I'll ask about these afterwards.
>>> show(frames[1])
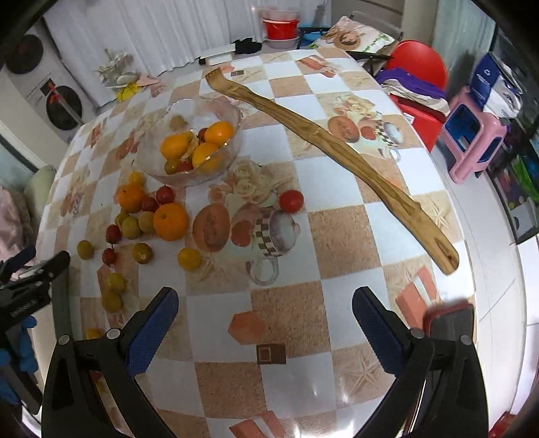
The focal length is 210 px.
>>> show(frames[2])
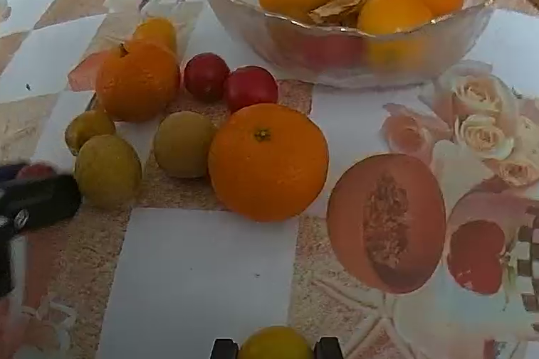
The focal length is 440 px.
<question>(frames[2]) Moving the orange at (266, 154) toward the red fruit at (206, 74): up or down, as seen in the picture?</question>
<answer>up</answer>
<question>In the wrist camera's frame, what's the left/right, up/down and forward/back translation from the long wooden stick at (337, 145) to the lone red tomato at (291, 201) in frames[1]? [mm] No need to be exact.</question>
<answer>left 58 mm, down 70 mm, back 23 mm</answer>
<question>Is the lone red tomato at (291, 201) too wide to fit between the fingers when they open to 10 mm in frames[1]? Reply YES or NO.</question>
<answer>YES</answer>
